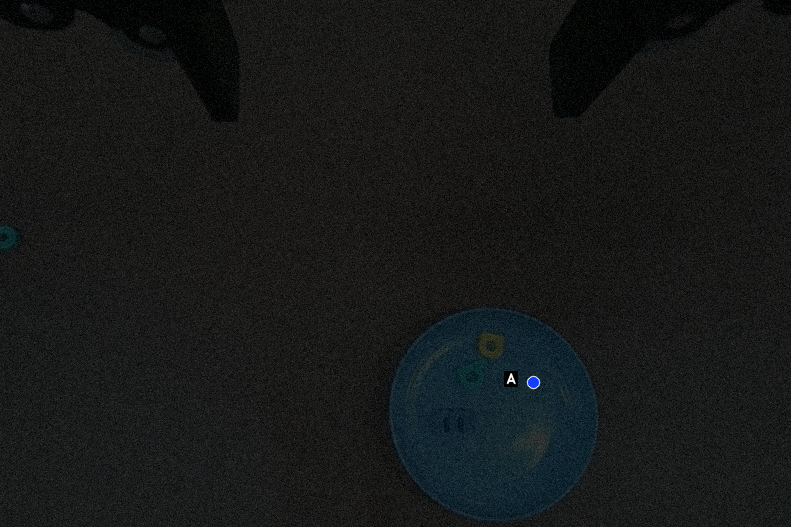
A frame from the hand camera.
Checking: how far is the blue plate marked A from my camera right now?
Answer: approx. 52.2 centimeters
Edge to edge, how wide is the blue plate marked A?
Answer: approx. 19.7 centimeters
